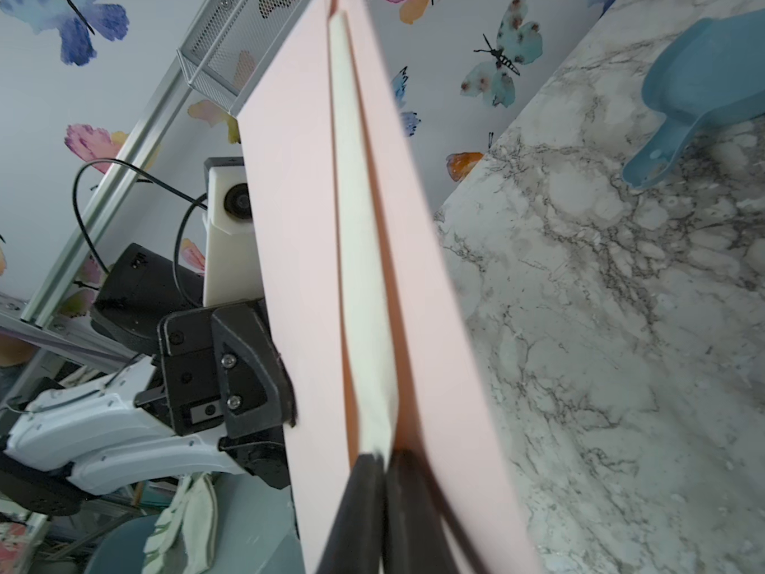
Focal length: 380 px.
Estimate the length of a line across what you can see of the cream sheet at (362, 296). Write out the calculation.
True size ≈ 9.5 cm
Endpoints: (328, 24), (384, 469)
Size in the image = √((384 − 328)² + (469 − 24)²) = 449 px
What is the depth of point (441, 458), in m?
0.071
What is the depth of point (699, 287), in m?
0.271
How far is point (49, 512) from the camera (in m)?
0.389
